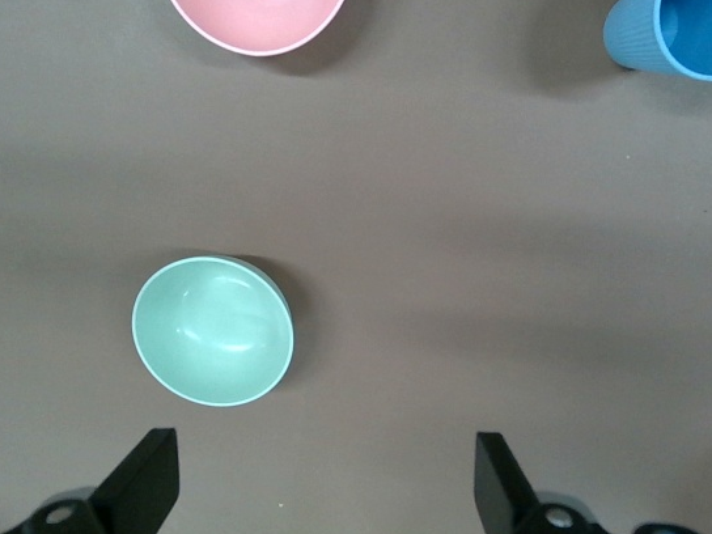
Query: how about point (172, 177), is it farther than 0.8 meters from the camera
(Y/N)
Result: N
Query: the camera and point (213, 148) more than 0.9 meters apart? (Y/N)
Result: N
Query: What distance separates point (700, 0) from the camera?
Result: Around 0.344 meters
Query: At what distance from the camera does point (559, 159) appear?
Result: Around 0.411 meters
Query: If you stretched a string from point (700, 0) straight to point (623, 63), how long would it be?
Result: Around 0.059 meters
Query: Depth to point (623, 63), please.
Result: Around 0.376 meters
